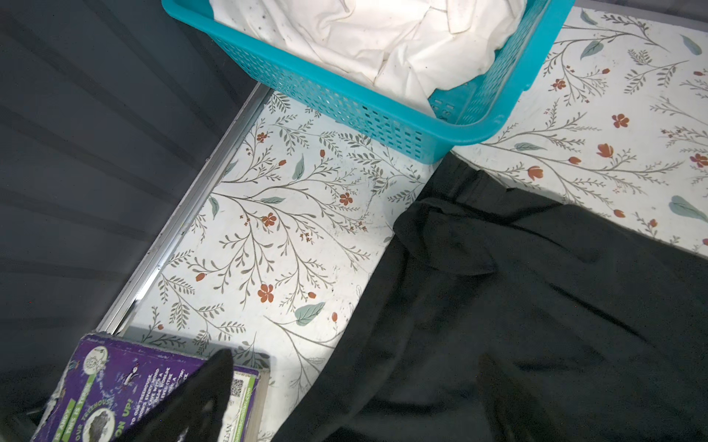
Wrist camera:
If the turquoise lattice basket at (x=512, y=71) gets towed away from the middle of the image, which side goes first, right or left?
right
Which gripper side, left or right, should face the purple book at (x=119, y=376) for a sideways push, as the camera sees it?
left
